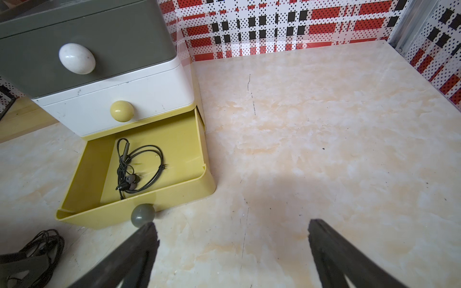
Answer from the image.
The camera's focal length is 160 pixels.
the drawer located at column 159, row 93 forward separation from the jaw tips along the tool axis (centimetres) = 18.1
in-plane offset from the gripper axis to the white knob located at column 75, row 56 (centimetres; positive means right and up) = (-16.6, 8.7)
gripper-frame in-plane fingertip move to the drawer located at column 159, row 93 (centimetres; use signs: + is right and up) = (-11.1, 4.0)
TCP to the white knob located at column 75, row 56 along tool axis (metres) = 0.125
